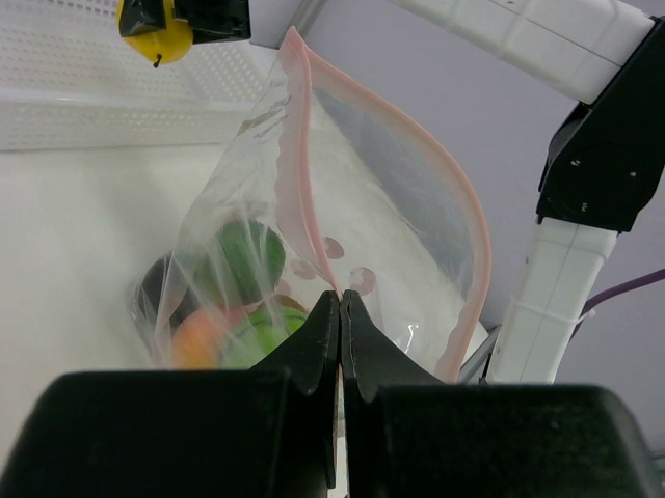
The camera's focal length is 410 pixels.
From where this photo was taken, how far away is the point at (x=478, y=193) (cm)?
70.5 centimetres.
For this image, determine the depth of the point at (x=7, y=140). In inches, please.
14.3 inches.
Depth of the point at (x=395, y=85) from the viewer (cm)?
75.5 centimetres.
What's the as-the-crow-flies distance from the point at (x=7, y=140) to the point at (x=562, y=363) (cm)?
80.5 centimetres.
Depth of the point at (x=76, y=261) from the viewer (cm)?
36.3 centimetres.
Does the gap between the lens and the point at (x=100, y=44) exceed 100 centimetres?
Nope.
